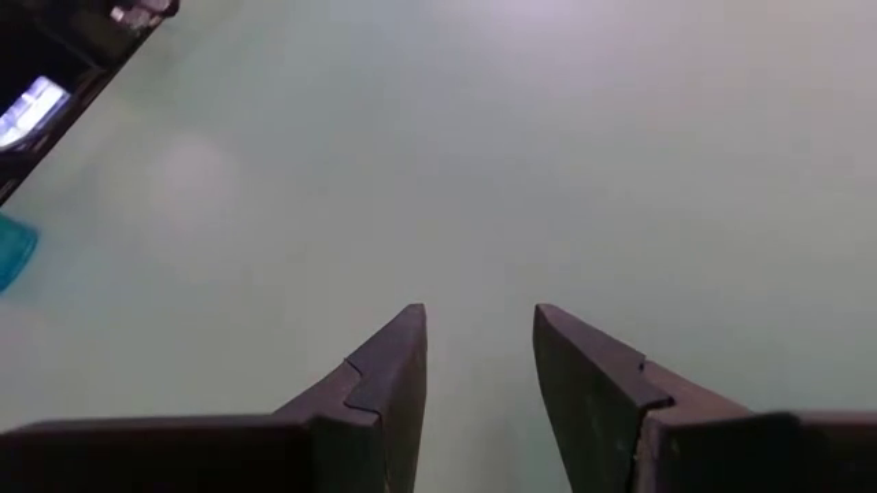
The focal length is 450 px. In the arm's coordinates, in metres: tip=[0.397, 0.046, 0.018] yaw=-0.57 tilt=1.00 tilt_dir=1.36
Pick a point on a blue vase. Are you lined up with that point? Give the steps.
Blue vase: pixel (19, 234)
Spot straight below the gripper: (531, 354)
Error right in the picture: about -0.396 m
Error up in the picture: about 0.147 m
Picture right, in the arm's axes = (cos(yaw), sin(yaw)) = (cos(-0.57), sin(-0.57)) = (0.842, -0.540)
Picture up, in the arm's axes = (-sin(yaw), cos(yaw)) = (0.540, 0.842)
Move = error right * picture right + error up * picture up = -0.396 * (0.842, -0.540) + 0.147 * (0.540, 0.842) = (-0.254, 0.338) m
New position = tip + move = (0.397, 0.046) + (-0.254, 0.338) = (0.143, 0.384) m
Distance to move = sqrt((-0.254)^2 + 0.338^2) = 0.423 m
Lined up (within 0.02 m)? 0.423 >= 0.02, so no
